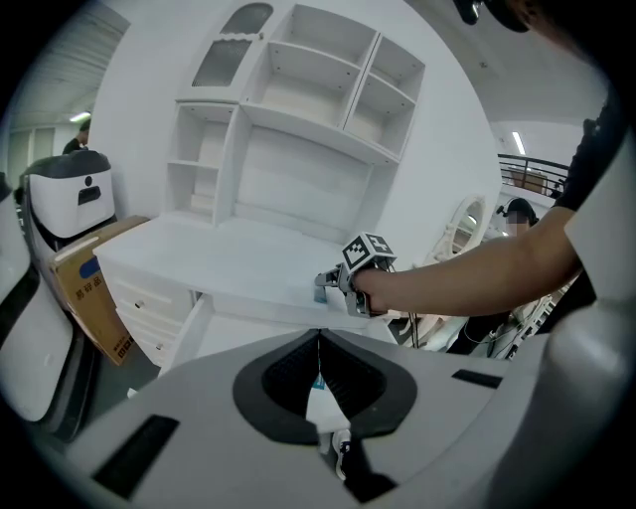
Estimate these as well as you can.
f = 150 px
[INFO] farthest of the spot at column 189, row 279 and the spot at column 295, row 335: spot at column 189, row 279
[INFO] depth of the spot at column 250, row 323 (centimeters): 39.4
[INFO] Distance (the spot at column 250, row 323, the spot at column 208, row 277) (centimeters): 17.7
